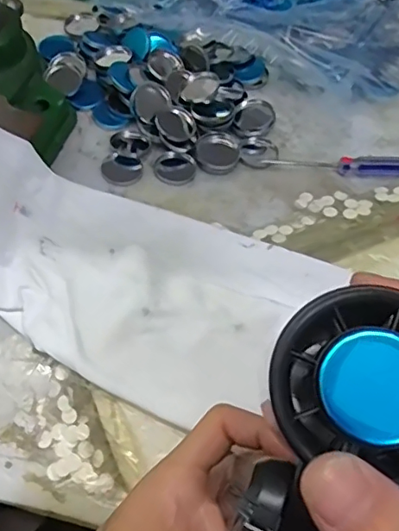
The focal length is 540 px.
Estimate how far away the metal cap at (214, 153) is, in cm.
40.3
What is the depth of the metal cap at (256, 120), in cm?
42.6
